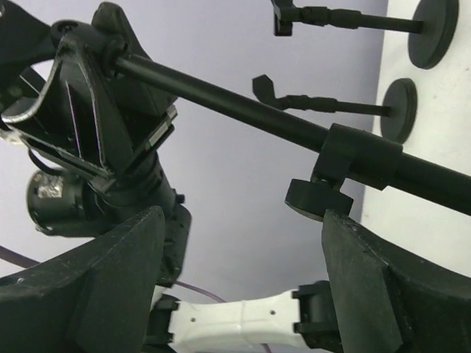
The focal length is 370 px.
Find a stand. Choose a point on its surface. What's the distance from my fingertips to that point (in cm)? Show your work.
Where the fingertips would meet: pixel (243, 213), depth ≈ 14.9 cm
Stand: pixel (430, 28), depth ≈ 49.1 cm
Forward = object depth - fingertip depth = 49.1 - 14.9 = 34.2 cm
Right of the fingertips ≈ 24.7 cm
Down from the fingertips ≈ -20.8 cm
Distance = √(forward² + right² + down²) = √(34.2² + 24.7² + (-20.8)²) = 47.0 cm
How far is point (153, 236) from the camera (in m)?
0.130
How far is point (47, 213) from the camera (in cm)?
31.7
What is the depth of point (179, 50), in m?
0.750
